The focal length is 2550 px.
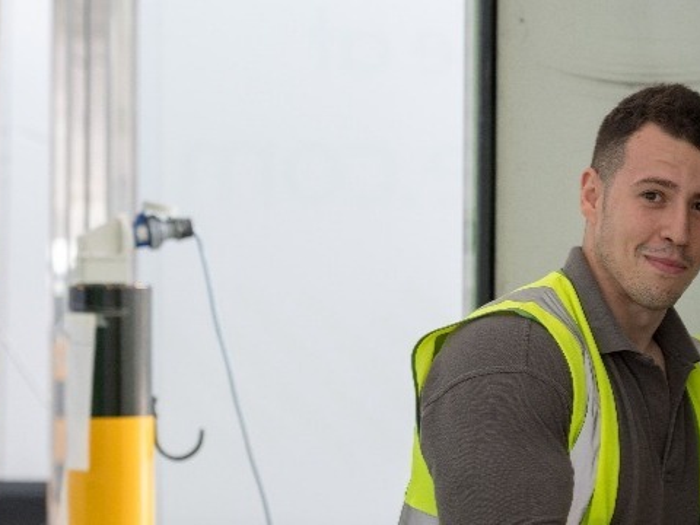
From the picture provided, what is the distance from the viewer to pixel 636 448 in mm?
2453

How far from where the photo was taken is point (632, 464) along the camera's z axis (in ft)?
8.03

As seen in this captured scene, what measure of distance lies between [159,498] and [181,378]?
1.11 feet

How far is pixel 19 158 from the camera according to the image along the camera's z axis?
9.38 meters

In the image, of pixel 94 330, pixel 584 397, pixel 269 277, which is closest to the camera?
pixel 584 397

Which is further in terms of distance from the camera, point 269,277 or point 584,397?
point 269,277

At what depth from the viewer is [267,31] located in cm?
574

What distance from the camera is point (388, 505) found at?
18.0 feet

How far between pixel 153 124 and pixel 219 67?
1.10 feet

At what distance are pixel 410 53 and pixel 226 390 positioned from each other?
1053 mm

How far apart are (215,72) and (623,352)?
3353 mm

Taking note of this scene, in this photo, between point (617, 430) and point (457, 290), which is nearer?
point (617, 430)

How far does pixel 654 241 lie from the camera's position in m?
2.58

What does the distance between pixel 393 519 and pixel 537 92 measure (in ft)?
5.64

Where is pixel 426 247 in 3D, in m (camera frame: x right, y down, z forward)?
(0.16, -0.03, 5.43)

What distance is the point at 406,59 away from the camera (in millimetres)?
5402

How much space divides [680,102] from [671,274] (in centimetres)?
17

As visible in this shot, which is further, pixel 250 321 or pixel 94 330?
pixel 250 321

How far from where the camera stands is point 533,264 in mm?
4042

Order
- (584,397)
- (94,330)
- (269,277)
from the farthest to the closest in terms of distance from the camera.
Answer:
1. (269,277)
2. (94,330)
3. (584,397)

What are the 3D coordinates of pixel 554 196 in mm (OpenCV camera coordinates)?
(321, -104, 4010)

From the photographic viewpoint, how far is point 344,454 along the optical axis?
555 cm

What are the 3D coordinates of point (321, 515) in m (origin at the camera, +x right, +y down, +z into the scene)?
(-0.06, 0.56, 5.69)
